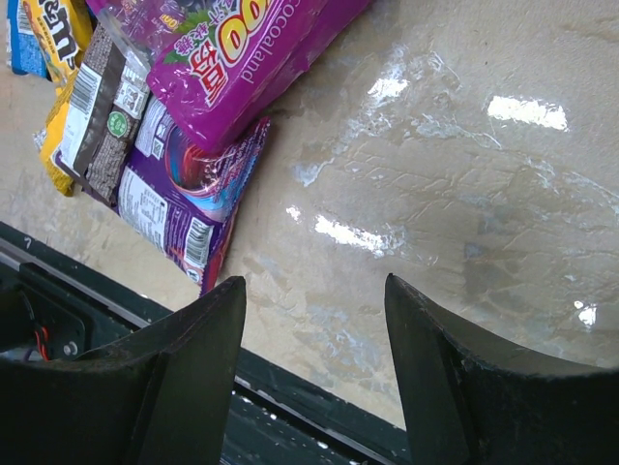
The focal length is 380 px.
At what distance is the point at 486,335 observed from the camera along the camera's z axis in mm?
87

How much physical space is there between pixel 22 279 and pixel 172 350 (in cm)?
44.1

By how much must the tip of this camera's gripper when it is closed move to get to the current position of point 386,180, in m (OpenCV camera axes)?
(0.042, -0.051, 0.072)

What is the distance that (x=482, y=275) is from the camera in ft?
0.672

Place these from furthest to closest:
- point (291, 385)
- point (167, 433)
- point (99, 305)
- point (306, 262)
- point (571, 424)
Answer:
point (99, 305) > point (291, 385) > point (306, 262) > point (167, 433) > point (571, 424)

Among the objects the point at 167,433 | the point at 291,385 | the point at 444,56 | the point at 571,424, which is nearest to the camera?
the point at 571,424

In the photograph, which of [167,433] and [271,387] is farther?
[271,387]

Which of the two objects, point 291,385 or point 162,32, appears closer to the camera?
point 162,32

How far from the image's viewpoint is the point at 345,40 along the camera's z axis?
0.220m

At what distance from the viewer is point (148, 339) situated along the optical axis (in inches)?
3.30

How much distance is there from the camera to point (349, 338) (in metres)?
0.247

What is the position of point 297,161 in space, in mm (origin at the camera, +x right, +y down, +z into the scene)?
(-13, -50, 246)

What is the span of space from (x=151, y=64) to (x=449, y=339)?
20.3 cm

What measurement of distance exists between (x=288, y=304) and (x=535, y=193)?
16.5cm

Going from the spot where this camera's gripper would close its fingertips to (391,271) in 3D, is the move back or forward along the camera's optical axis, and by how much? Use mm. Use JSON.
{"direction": "forward", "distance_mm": 78}

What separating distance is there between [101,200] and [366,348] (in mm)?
235

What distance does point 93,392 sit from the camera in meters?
0.049

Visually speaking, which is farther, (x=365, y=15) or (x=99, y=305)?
(x=99, y=305)

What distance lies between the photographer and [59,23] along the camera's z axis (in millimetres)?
290

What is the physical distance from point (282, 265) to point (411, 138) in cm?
11.8

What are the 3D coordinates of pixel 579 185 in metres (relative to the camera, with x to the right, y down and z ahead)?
(0.125, -0.025, 0.179)

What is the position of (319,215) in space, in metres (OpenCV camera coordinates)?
(0.002, -0.015, 0.244)

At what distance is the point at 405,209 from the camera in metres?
0.218

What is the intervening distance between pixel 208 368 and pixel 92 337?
340mm

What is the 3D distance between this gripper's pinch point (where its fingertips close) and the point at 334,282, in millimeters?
98

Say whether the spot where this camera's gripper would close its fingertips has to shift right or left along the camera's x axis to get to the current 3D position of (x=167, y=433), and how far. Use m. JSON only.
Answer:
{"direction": "left", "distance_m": 0.028}

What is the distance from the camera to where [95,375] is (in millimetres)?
49
